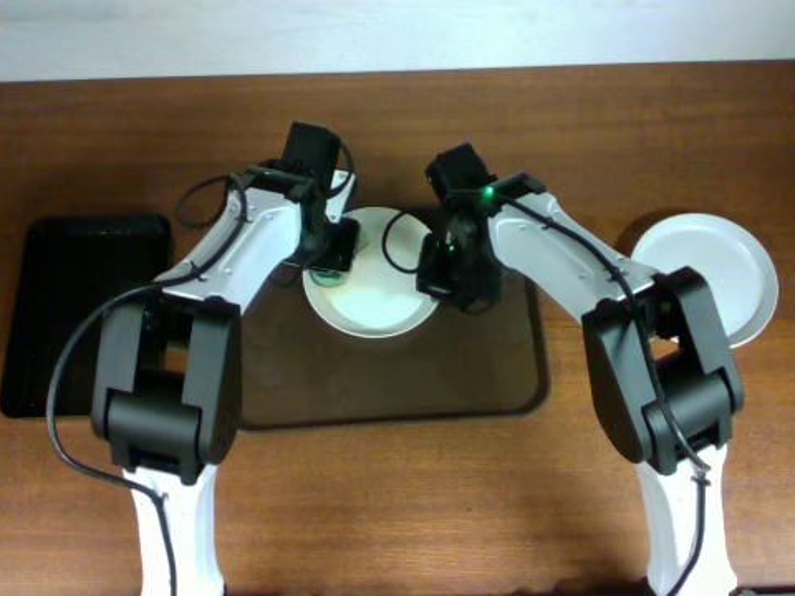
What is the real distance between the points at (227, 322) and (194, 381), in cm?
4.9
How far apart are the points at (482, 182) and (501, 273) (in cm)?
14.7
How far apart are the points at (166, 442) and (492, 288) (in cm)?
45.2
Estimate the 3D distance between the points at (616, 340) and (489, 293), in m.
0.353
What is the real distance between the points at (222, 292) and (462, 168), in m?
0.331
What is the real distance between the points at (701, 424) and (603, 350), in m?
0.101
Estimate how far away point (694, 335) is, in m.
0.544
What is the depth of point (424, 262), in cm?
87.1
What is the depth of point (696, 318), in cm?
54.3
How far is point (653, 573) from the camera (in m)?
0.690
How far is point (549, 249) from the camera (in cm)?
62.6
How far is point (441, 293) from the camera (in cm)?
87.6
